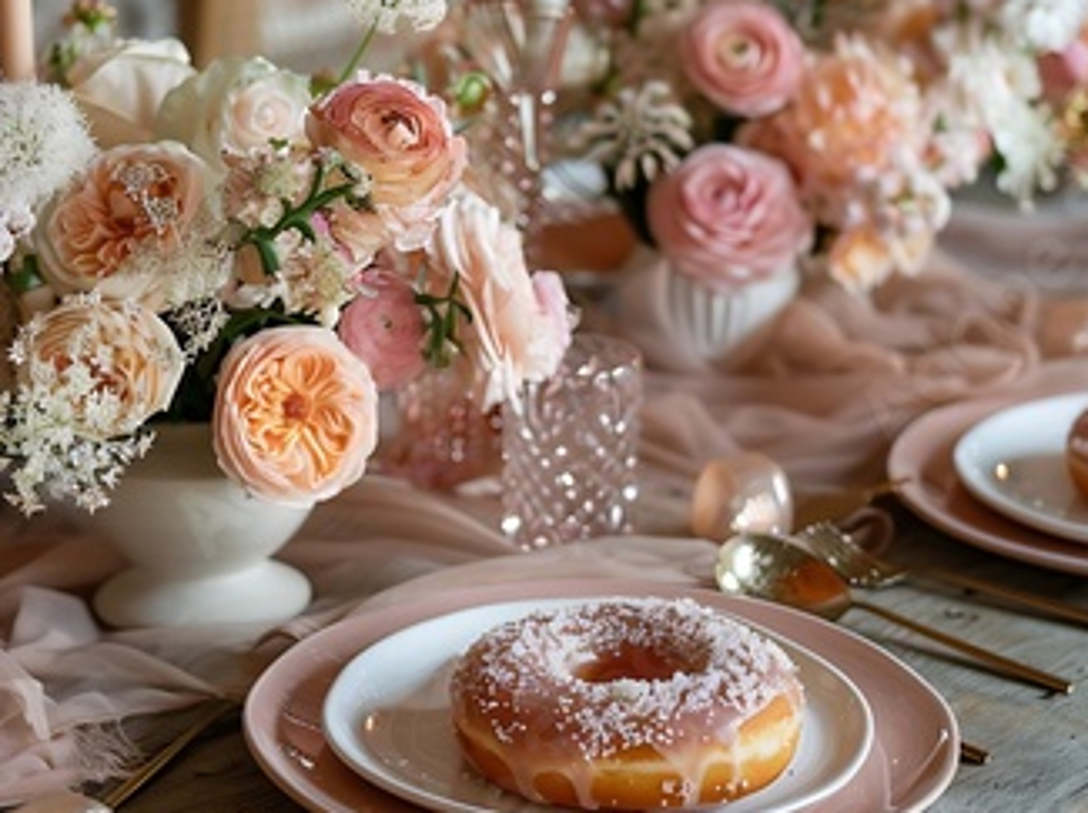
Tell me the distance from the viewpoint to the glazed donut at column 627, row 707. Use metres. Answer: 1.176
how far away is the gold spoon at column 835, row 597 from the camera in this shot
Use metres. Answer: 1.380
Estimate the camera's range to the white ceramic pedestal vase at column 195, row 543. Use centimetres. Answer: 134.8
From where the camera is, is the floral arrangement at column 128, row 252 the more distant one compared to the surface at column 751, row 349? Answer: no
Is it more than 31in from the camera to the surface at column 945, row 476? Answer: yes
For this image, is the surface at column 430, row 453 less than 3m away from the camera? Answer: yes
